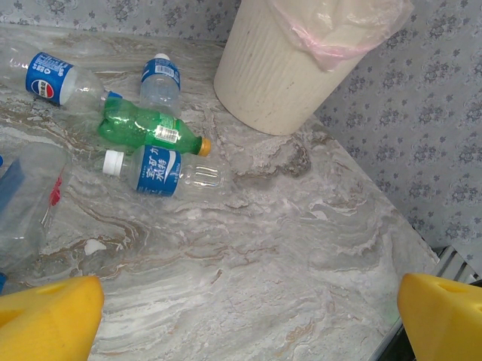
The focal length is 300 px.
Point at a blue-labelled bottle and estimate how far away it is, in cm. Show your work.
Location: (158, 171)
Edges: (103, 161), (228, 182)
Span in the image = sqrt((228 - 103)^2 + (182 - 161)^2) = 127 px
True span: about 15.6 cm
Distance from the camera = focal length * true span / span in the image = 300 * 15.6 / 127 = 36.9 cm
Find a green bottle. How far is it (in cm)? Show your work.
Location: (132, 125)
Edges: (103, 117), (210, 143)
Span in the image = sqrt((210 - 103)^2 + (143 - 117)^2) = 110 px
True span: about 15.5 cm
Distance from the camera = focal length * true span / span in the image = 300 * 15.5 / 110 = 42.3 cm
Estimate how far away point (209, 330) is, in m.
0.329
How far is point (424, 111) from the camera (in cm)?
64.2
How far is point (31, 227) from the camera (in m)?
0.268
